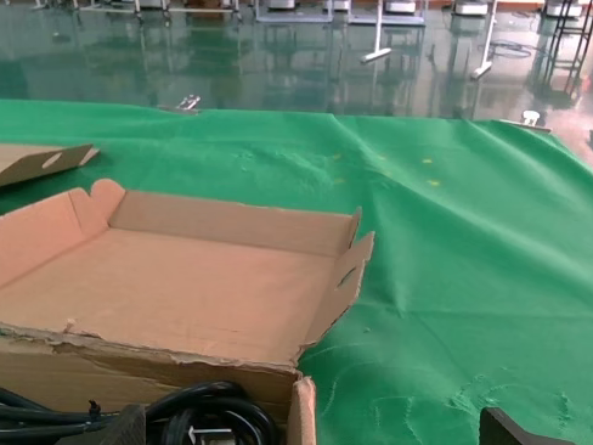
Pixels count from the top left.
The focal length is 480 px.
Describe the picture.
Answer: An open cardboard box with black cables in it sits on a green-covered surface, with a shiny floor and the bases of equipment in the background.
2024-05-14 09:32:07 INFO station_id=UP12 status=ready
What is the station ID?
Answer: UP12
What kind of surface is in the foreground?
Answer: A table covered with a green cloth
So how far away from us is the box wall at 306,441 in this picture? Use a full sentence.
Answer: From the look of it, the box wall at 306,441 is 0.21 m from the camera.
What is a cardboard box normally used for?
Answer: It is used for packing, storing or carrying things.
